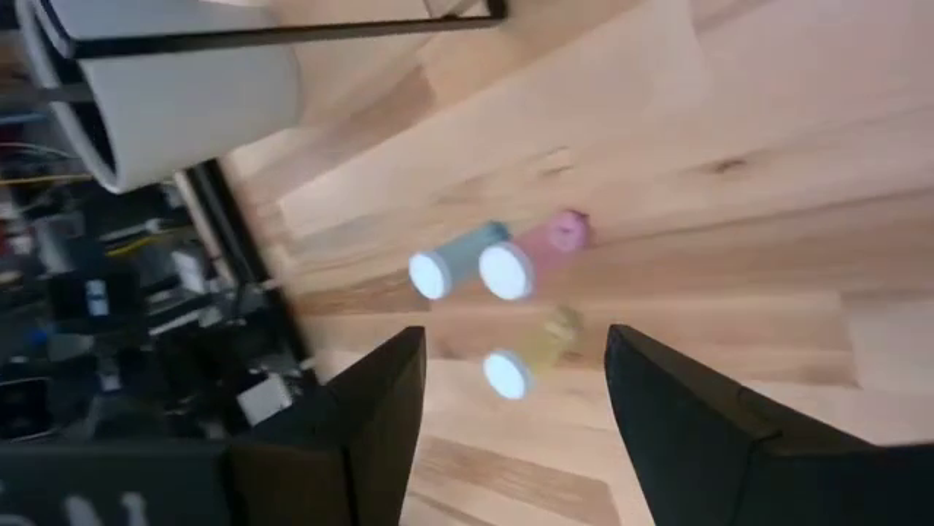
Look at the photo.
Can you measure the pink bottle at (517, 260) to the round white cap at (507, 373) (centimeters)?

Somewhere around 6.8 cm.

